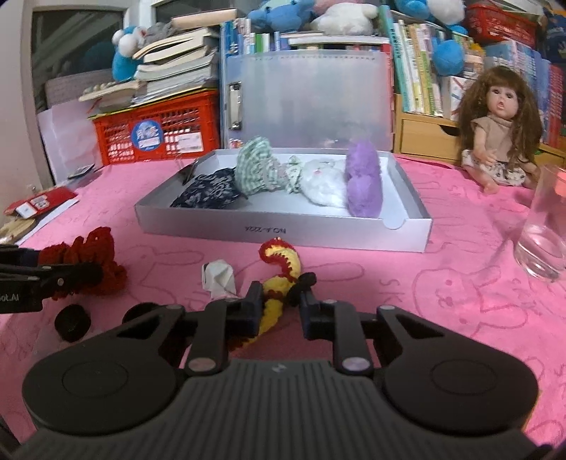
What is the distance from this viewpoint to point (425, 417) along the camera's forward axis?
0.116ft

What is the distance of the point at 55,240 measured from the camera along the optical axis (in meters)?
0.272

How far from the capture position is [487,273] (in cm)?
18.0

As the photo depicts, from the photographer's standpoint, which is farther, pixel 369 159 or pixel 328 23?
pixel 328 23

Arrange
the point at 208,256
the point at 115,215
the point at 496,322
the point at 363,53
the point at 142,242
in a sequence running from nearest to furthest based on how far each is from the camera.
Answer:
1. the point at 496,322
2. the point at 208,256
3. the point at 142,242
4. the point at 115,215
5. the point at 363,53

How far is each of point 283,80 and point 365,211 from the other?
0.347 metres

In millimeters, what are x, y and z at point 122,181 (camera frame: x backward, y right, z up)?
(-450, -311, 88)

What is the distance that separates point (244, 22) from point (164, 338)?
56.2cm

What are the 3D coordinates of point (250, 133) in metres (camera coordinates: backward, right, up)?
(-0.496, -0.059, 0.182)

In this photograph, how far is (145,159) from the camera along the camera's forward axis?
58.2 centimetres

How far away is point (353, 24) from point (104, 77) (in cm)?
68.8

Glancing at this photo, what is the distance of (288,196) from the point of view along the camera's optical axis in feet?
1.083

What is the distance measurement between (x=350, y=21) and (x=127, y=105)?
554 millimetres

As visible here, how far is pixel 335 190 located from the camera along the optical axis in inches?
11.29

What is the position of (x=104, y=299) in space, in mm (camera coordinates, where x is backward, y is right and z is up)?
(-184, -151, -63)

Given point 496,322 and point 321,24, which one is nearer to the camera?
point 496,322

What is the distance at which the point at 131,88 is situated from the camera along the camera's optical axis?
48.6 centimetres

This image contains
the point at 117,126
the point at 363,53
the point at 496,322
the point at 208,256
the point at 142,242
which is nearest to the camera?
the point at 496,322

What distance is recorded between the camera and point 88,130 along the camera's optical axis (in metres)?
0.543

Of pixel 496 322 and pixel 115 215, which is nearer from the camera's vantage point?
pixel 496 322

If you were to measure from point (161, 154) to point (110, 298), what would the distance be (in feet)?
1.541

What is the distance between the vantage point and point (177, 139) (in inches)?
21.34

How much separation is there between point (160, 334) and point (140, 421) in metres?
0.035
